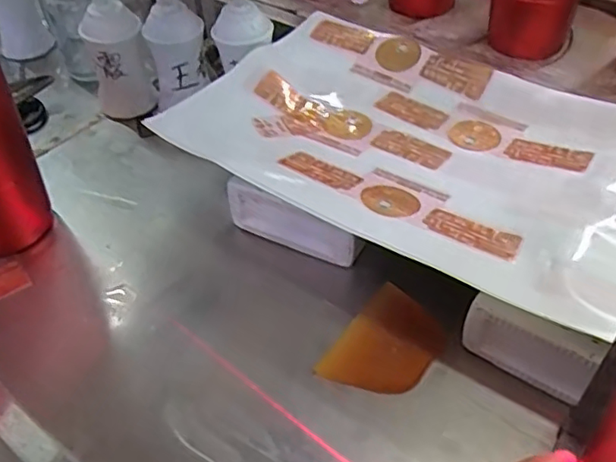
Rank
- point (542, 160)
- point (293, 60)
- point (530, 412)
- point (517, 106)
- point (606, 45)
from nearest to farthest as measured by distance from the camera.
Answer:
point (530, 412)
point (542, 160)
point (517, 106)
point (293, 60)
point (606, 45)

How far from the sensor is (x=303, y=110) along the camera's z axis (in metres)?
0.505

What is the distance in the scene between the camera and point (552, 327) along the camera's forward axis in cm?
34.6

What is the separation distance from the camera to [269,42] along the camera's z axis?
541 millimetres

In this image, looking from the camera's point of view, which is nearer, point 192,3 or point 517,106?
point 517,106

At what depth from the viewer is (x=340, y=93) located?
520 millimetres

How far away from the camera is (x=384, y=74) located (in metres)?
0.527

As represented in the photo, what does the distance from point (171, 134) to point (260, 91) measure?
9.9 centimetres

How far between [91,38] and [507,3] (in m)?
0.381

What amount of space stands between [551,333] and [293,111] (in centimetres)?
27.1

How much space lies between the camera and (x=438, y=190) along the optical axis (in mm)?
423

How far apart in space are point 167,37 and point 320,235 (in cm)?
24.2

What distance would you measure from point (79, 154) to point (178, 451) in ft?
1.048

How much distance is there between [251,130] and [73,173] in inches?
6.85

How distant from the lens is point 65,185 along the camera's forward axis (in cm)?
51.1

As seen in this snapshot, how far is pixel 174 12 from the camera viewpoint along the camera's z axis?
0.531m

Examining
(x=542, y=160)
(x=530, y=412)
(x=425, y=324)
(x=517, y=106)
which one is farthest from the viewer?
(x=517, y=106)

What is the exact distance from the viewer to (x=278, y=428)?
35.6cm

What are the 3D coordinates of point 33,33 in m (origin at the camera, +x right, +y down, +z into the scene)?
(-0.303, -0.218, 0.664)

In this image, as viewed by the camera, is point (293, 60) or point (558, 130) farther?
point (293, 60)

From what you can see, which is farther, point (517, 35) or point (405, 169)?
point (517, 35)

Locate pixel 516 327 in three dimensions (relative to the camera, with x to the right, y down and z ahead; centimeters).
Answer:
(12.2, 5.7, 35.4)

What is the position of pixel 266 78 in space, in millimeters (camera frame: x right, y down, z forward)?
(-35, -130, 515)
